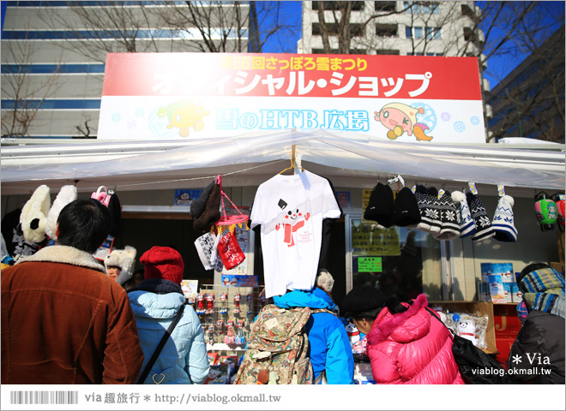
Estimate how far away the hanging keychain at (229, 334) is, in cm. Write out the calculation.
Endpoints: (231, 320), (228, 345)
Physical span: about 27.0 cm
Span in pixels = sqrt((231 - 228)^2 + (345 - 320)^2) = 25 px
Focal length: about 350 px
Distance = focal length * physical span / span in pixels = 350 * 27.0 / 25 = 378.0 cm
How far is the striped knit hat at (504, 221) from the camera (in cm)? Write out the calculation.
Endpoints: (503, 195), (508, 242)
Physical span: about 39.9 cm
Span in pixels = sqrt((508 - 503)^2 + (242 - 195)^2) = 47 px
Distance = focal length * physical span / span in pixels = 350 * 39.9 / 47 = 297.1 cm
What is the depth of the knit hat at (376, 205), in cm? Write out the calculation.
Endpoints: (378, 182), (379, 224)
Physical span: about 34.4 cm
Span in pixels = sqrt((379 - 378)^2 + (224 - 182)^2) = 42 px
Distance = focal length * physical span / span in pixels = 350 * 34.4 / 42 = 286.7 cm
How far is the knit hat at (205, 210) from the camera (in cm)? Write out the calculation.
Endpoints: (208, 185), (208, 231)
Physical span: about 36.4 cm
Span in pixels = 231 - 185 = 46 px
Distance = focal length * physical span / span in pixels = 350 * 36.4 / 46 = 277.0 cm
